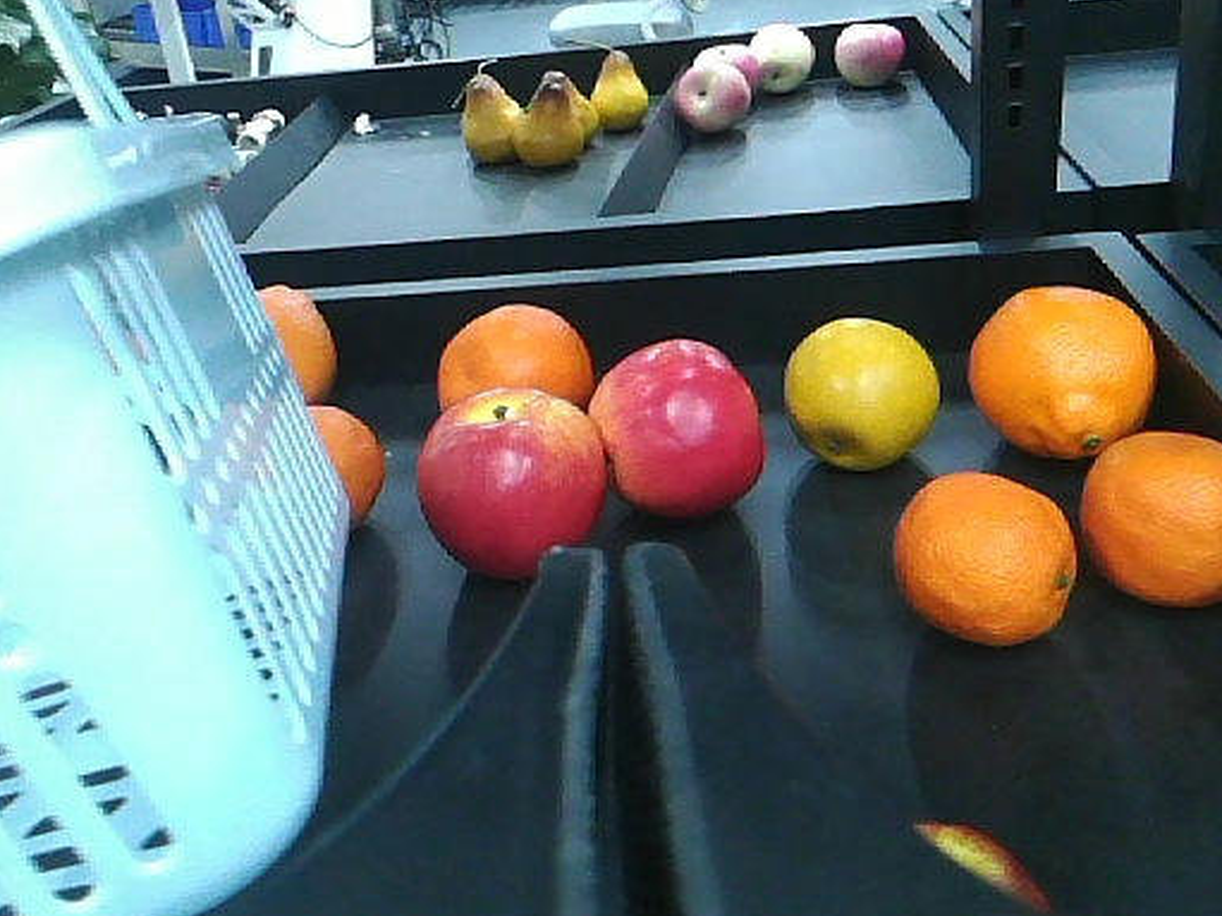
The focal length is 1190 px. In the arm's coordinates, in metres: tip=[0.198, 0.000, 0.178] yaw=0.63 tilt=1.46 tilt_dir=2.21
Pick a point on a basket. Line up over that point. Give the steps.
Basket: at (63, 524)
Where the gripper would land: below the image
Gap right in the image ≈ -0.122 m
Gap up in the image ≈ 0.123 m
Image right, in the arm's axes = (cos(yaw), sin(yaw)) = (cos(0.63), sin(0.63)) = (0.808, 0.589)
Image up, in the arm's axes = (-sin(yaw), cos(yaw)) = (-0.589, 0.808)
Move = gap right × image right + gap up × image up = -0.122 × (0.808, 0.589) + 0.123 × (-0.589, 0.808) = (-0.171, 0.028) m
Target = tip + move = (0.198, 0.000) + (-0.171, 0.028) = (0.027, 0.028) m
Length of the move = √((-0.171)² + 0.028²) = 0.173 m
Lined up before moving (within 0.02 m)? 0.173 ≥ 0.02, so no
